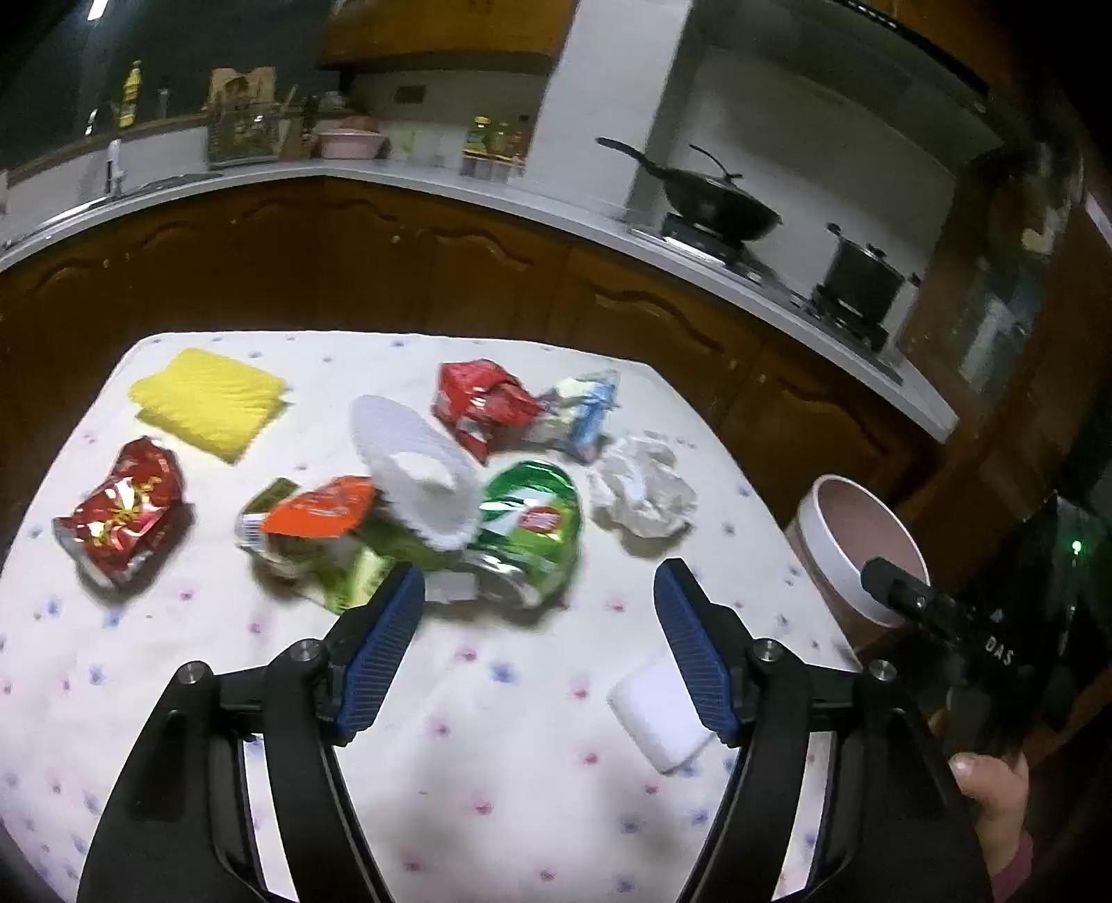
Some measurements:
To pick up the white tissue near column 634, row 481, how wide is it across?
approx. 8 centimetres
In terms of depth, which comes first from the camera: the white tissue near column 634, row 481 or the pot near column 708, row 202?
the white tissue
